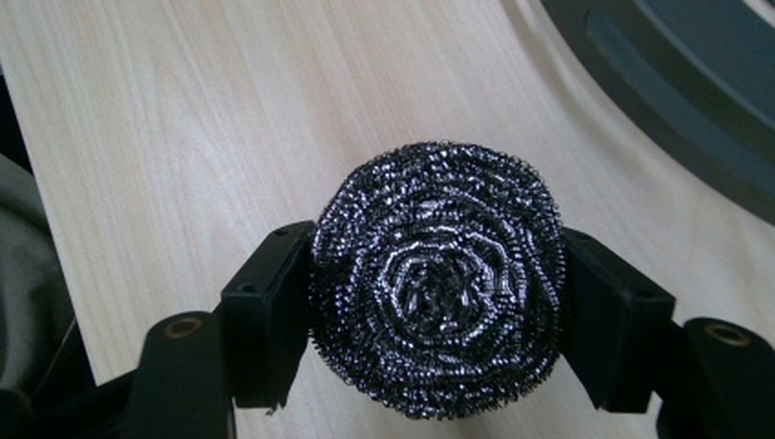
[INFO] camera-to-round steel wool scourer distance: 7 centimeters
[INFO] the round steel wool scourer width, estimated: 4 centimeters
